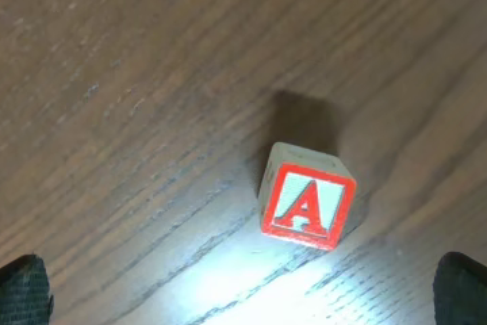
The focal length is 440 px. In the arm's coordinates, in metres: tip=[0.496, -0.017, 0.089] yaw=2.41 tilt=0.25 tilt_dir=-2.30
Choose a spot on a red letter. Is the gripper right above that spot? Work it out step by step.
Red letter: pixel (303, 209)
Where the gripper would land: (236, 166)
Error right in the picture ≈ 0.025 m
Error up in the picture ≈ -0.008 m
Picture right, in the arm's axes = (cos(yaw), sin(yaw)) = (cos(2.41), sin(2.41)) = (-0.744, 0.668)
Picture up, in the arm's axes = (-sin(yaw), cos(yaw)) = (-0.668, -0.744)
Move = error right × picture right + error up × picture up = 0.025 × (-0.744, 0.668) + (-0.008) × (-0.668, -0.744) = (-0.013, 0.023) m
New position = tip + move = (0.496, -0.017) + (-0.013, 0.023) = (0.483, 0.006) m
Length of the move = √((-0.013)² + 0.023²) = 0.026 m
Lined up (within 0.02 m)? 0.026 ≥ 0.02, so no
